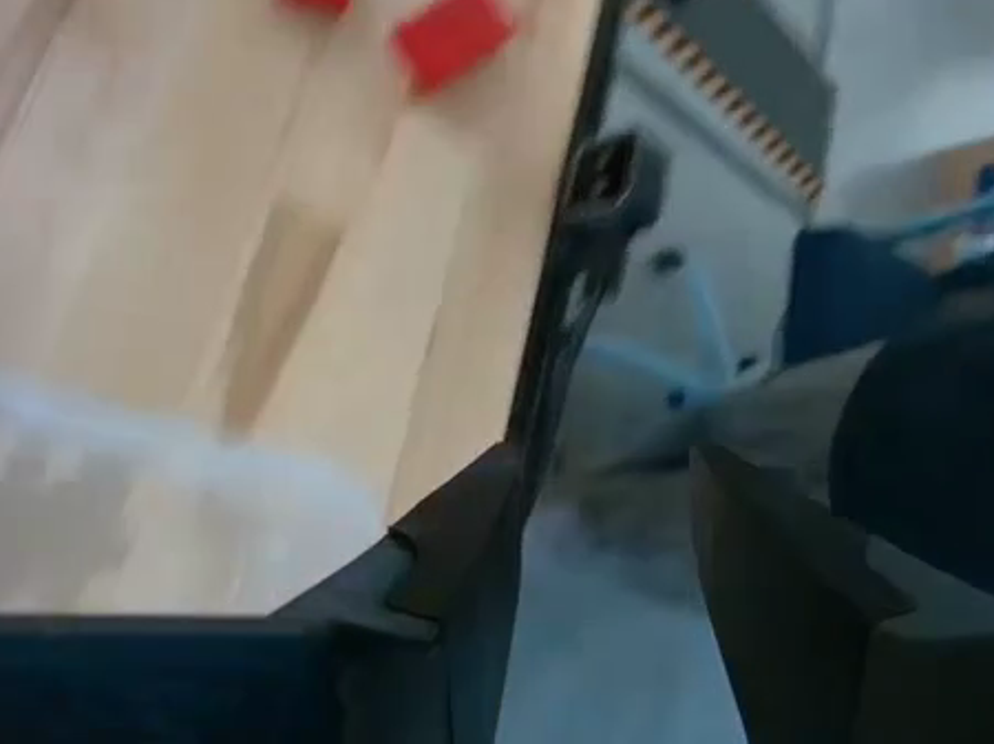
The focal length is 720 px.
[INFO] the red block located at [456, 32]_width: 0.032 m.
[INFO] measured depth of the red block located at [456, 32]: 0.326 m.
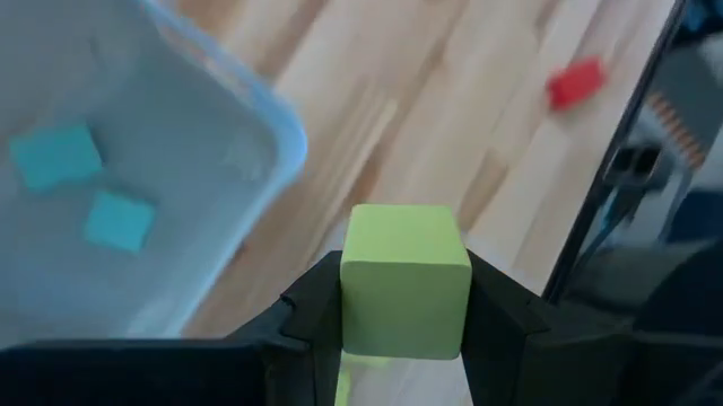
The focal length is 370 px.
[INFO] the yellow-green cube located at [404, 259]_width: 0.029 m.
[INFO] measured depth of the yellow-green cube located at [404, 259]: 0.082 m.
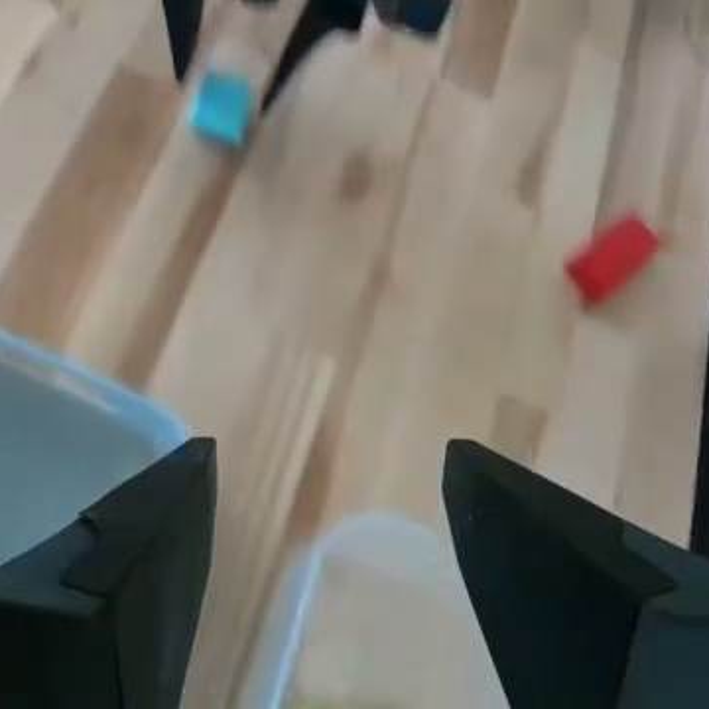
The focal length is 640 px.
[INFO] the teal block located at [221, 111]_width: 0.031 m.
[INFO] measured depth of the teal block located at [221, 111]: 0.346 m.
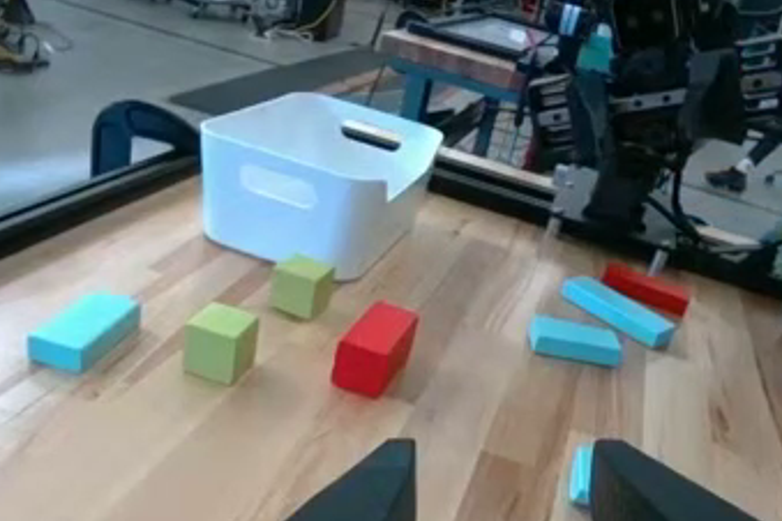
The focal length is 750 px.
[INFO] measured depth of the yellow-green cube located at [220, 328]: 0.387 m.
